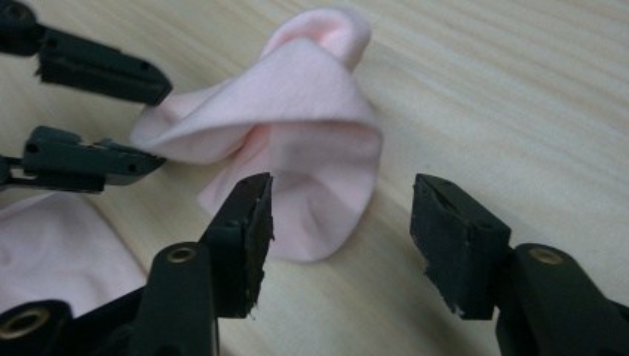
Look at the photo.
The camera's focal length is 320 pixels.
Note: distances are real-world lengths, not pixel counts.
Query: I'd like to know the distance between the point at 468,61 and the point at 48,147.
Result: 15.3 cm
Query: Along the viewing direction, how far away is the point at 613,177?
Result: 10.8 cm
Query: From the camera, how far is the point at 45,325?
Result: 5.1 cm
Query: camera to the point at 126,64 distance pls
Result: 11.8 cm
